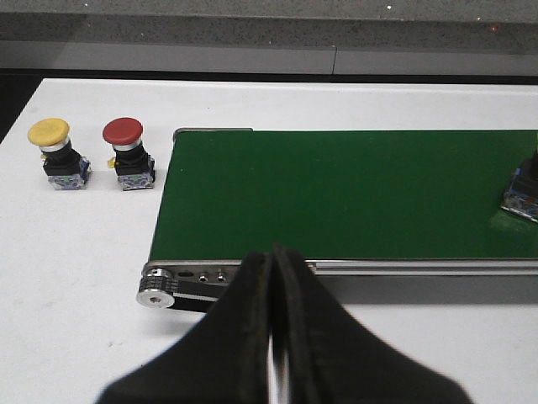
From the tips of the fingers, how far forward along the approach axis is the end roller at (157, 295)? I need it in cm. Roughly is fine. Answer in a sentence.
Only counting the approach direction, the end roller at (157, 295) is forward of the fingertip plane by 16 centimetres.
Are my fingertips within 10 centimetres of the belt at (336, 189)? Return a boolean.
false
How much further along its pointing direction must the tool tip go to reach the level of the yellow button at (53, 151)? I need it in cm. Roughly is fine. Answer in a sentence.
Along the tool axis, the yellow button at (53, 151) sits beyond the tool tip by 30 centimetres.
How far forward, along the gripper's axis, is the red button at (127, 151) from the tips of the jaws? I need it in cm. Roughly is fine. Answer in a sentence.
The approach-axis offset between the TCP and the red button at (127, 151) is 30 centimetres.
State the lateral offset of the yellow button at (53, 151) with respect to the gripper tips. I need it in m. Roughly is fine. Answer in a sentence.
The lateral move that lines the hand up with the yellow button at (53, 151) is 0.21 metres left.
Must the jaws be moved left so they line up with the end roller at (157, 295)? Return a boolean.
true
